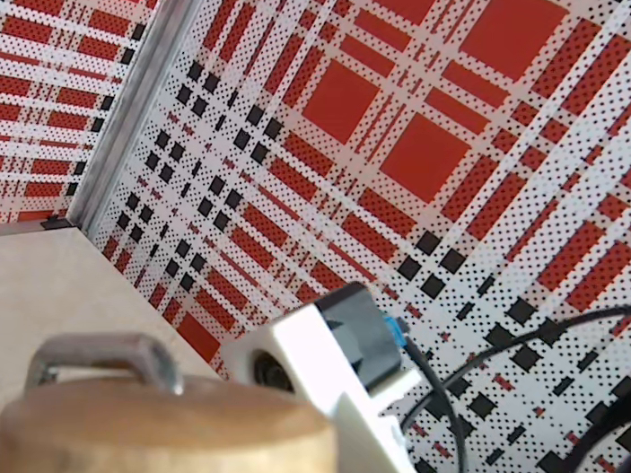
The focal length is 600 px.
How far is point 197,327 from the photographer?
2.803 ft

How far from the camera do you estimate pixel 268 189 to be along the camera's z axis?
0.801 m

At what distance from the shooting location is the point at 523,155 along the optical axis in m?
0.698

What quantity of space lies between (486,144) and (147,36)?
17.61 inches

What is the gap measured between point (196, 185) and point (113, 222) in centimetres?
16.1

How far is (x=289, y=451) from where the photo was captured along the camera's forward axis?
0.065m

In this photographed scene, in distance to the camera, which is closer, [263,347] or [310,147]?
[263,347]

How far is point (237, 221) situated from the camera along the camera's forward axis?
0.819m

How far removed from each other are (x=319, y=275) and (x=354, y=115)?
0.187 metres

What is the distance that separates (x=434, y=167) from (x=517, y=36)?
0.142 m

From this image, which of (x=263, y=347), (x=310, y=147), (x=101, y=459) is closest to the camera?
(x=101, y=459)

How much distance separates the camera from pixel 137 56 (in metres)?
0.821

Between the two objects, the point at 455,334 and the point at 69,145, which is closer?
the point at 455,334

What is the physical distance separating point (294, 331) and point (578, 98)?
0.575 meters

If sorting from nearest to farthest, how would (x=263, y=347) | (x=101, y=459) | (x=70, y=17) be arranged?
(x=101, y=459)
(x=263, y=347)
(x=70, y=17)

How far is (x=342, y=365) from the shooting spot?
185 millimetres

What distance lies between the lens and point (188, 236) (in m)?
0.849

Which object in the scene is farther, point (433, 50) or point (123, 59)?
point (123, 59)

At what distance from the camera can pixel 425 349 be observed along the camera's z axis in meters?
0.746

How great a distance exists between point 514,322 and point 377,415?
55.8cm

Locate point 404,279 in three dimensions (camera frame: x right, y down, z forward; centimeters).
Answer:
(9.3, 4.7, 74.8)

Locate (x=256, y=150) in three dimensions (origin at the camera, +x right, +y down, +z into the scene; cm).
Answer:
(-8.2, -10.6, 80.3)

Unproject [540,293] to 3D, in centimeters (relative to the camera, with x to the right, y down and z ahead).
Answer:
(21.7, 5.6, 70.2)
